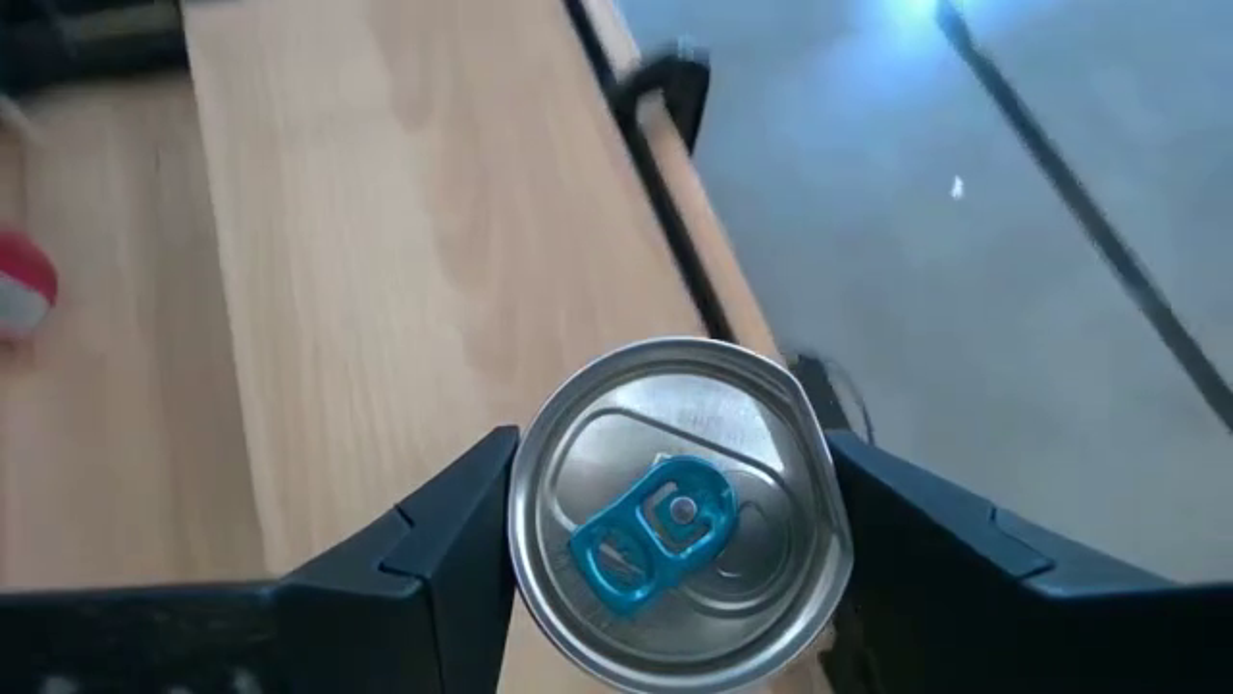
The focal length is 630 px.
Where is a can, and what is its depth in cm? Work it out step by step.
Location: (682, 536)
Opposite edges: (513, 559), (835, 479)
Size in the image = sqrt((835 - 513)^2 + (559 - 479)^2) = 332 px
Real size ≈ 4.8 cm
Depth = focal length * real size / size in the image = 630 * 4.8 / 332 = 9.1 cm
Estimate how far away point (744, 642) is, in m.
0.08
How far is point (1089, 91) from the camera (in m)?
1.63
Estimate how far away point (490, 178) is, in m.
0.30
